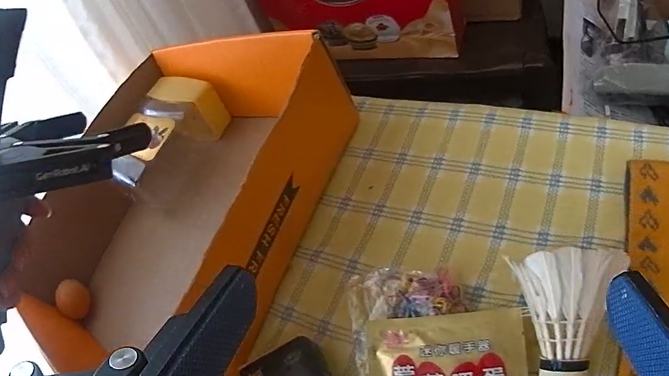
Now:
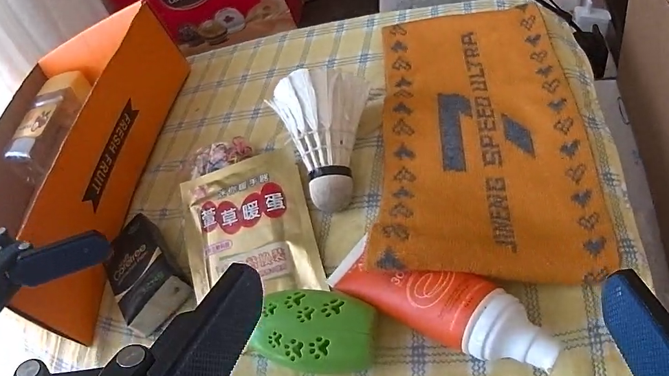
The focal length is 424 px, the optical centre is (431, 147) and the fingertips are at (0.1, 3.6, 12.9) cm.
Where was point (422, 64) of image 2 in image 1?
out of view
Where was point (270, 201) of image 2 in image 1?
out of view
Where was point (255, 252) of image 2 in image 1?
out of view
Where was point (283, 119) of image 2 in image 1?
[528, 291]
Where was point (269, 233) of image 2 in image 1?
out of view
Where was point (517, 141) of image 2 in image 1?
out of view
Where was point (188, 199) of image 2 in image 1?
[376, 341]
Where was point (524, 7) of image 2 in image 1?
out of view
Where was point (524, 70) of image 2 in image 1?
out of view
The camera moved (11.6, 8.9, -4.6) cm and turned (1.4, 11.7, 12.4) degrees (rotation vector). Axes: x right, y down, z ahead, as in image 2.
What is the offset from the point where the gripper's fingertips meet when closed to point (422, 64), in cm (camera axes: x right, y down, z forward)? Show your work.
In image 1: out of view, so can't triangulate
Estimated depth ~ 30.8 cm
Right of the camera = (x - centre x) * depth / focal length = (422 - 431) * 30.8 / 424 = -0.7 cm
Down from the camera = (y - centre y) * depth / focal length = (64 - 147) * 30.8 / 424 = -6.0 cm
From the fingertips = (right, down, depth) - fingertips = (-0.7, -6.0, 30.8) - (0.1, 3.6, 12.9) = (-0.8, -9.6, 17.9) cm
Between the fingers? no
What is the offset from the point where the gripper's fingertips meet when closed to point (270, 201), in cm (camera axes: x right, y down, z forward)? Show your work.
In image 1: out of view, so can't triangulate
Estimated depth ~ 24.9 cm
Right of the camera ~ -10.0 cm
Down from the camera ~ 3.4 cm
From the fingertips = (right, down, depth) - fingertips = (-10.0, 3.4, 24.9) - (0.1, 3.6, 12.9) = (-10.1, -0.2, 12.0) cm
Between the fingers? no
